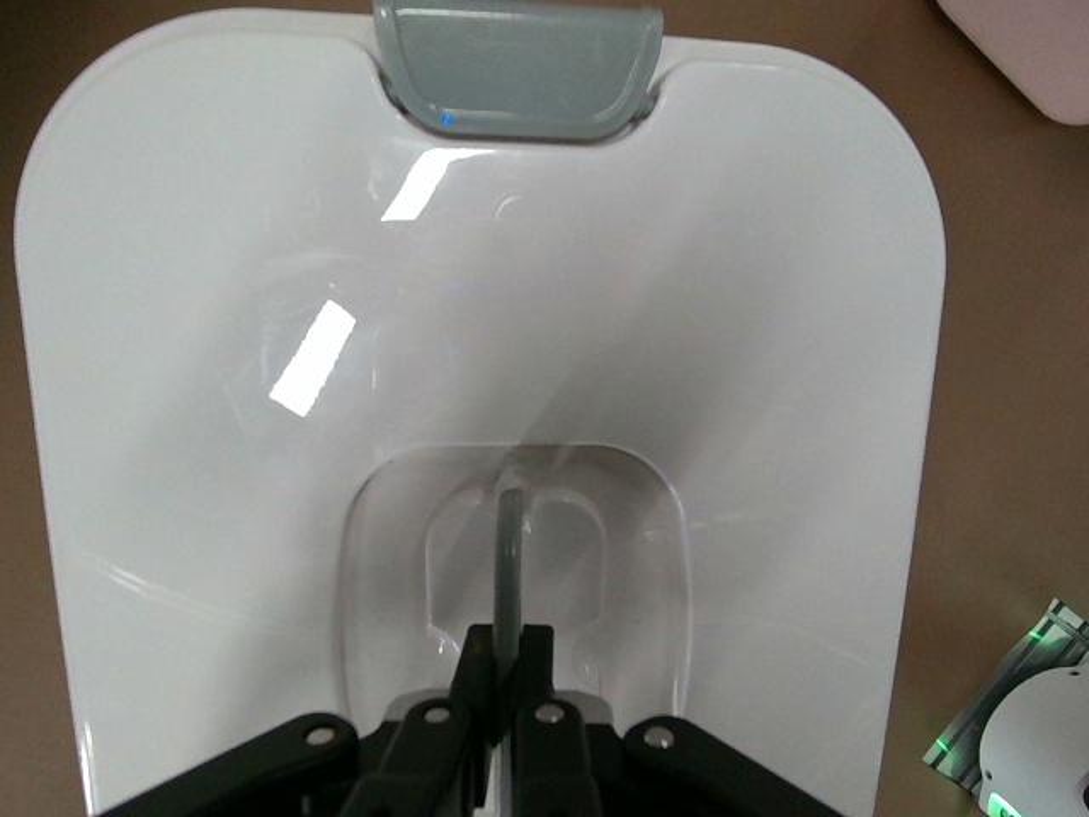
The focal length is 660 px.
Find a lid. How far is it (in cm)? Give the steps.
Pixel: (477, 341)
Edges: (35, 411), (929, 415)
Span in the image = √((929 − 35)² + (415 − 411)²) = 894 px
Real span ≈ 22.1 cm
Depth = focal length × real span ÷ span in the image = 660 × 22.1 ÷ 894 = 16.3 cm
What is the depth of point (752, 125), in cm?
15.5
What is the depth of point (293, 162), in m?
0.152
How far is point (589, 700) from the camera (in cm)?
13.0
